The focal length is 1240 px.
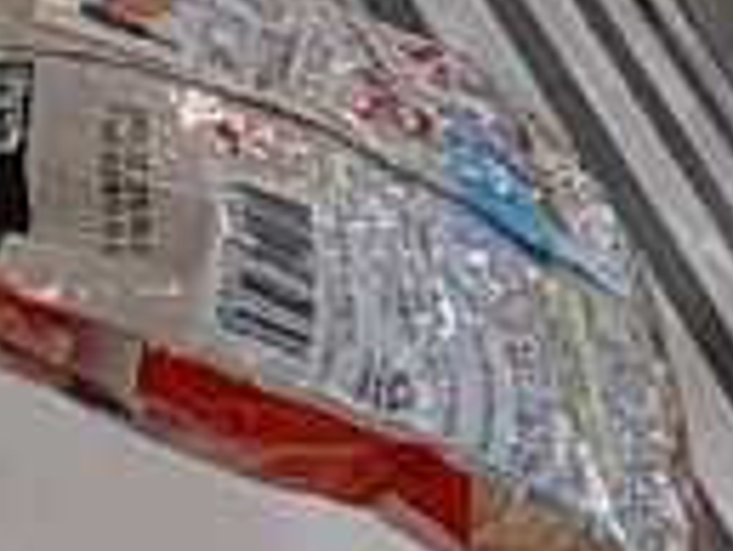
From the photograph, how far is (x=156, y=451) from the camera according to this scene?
445mm

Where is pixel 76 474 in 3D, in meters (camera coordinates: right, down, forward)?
(-0.097, 0.066, 0.410)

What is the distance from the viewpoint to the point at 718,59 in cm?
618.1

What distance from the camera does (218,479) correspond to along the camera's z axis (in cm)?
46.4

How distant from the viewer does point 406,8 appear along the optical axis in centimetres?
320.2

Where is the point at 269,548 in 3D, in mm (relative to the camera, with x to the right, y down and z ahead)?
(-37, 102, 465)

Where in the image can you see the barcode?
(269,269)

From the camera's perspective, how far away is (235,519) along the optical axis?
459 mm

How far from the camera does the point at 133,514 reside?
42.1cm

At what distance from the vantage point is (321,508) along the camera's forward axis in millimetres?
500

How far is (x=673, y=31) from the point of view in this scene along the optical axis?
18.758ft
